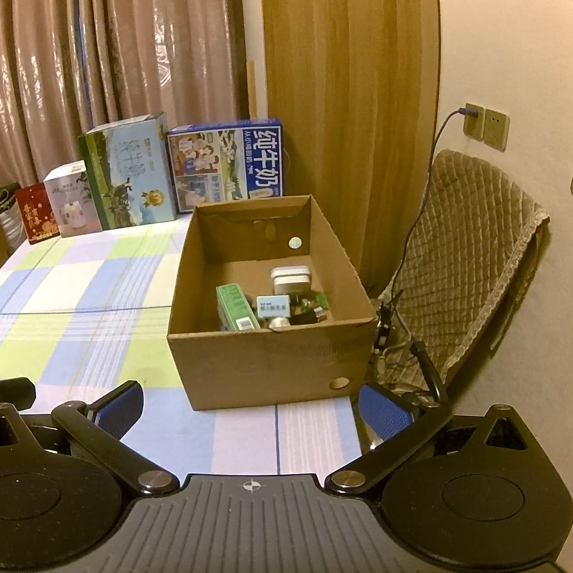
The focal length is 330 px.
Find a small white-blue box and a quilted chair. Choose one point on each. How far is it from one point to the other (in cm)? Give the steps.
Small white-blue box: at (273, 305), depth ≈ 40.3 cm
Quilted chair: at (468, 273), depth ≈ 64.7 cm
Offset across the image ≈ 48.5 cm
Depth offset = 64.7 - 40.3 = 24.4 cm
Straight-line distance = √(offset across the image² + depth offset²) = √(48.5² + 24.4²) = 54.3 cm
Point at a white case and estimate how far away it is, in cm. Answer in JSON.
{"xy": [291, 279], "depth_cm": 49.9}
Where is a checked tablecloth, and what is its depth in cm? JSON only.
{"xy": [67, 304], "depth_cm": 59.2}
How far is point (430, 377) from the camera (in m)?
0.43
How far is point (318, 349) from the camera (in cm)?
33.6
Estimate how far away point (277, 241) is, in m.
0.62
